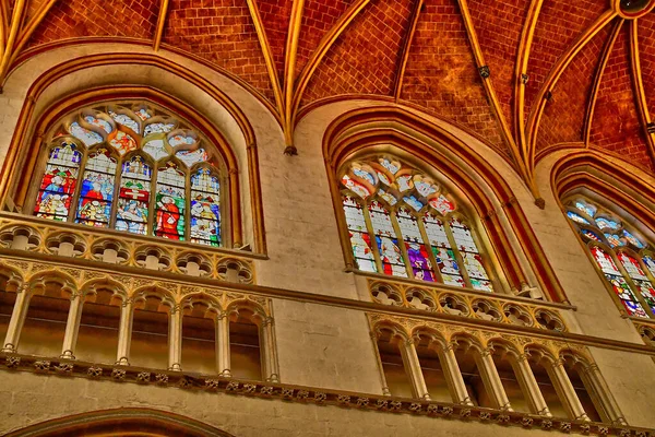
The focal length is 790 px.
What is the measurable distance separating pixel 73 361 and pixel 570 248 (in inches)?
329

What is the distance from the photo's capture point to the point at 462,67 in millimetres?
15828

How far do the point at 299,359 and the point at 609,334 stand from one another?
16.1ft

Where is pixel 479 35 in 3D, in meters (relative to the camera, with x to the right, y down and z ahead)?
(3.03, -3.64, 15.69)

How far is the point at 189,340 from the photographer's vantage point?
30.9 ft

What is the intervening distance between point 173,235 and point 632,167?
33.8 ft

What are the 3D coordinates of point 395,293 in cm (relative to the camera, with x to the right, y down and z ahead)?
(94, 103, 1085)

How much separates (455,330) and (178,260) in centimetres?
370

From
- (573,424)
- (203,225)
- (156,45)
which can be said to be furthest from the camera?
(156,45)

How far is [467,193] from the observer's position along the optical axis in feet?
47.6

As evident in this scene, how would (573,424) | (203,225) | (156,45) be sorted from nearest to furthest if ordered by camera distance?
1. (573,424)
2. (203,225)
3. (156,45)

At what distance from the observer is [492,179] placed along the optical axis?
14.5 meters

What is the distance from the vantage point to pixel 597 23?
16.0 m

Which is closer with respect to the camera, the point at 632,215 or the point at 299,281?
the point at 299,281

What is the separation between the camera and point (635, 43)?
53.8ft

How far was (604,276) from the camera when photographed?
12664 mm

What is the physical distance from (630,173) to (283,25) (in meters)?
7.85

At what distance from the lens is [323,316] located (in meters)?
9.66

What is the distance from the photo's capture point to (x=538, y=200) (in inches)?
545

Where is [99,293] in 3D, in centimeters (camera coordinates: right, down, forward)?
(-264, 87, 912)

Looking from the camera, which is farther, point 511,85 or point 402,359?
point 511,85

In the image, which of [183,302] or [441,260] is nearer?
[183,302]

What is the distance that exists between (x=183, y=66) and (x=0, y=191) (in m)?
4.87
